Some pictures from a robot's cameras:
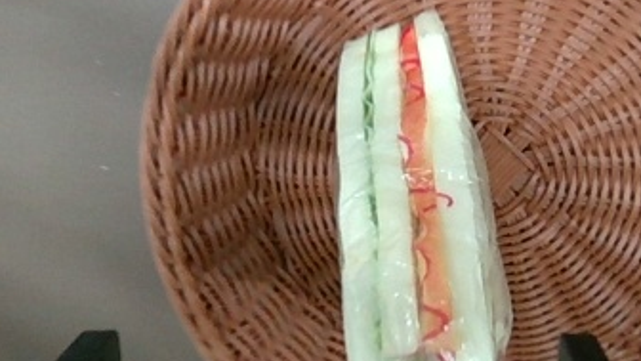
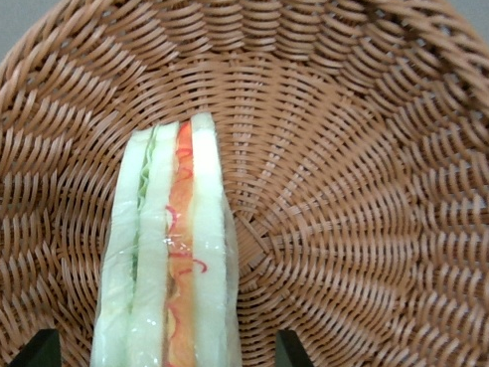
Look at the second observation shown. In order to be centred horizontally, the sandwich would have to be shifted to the right.
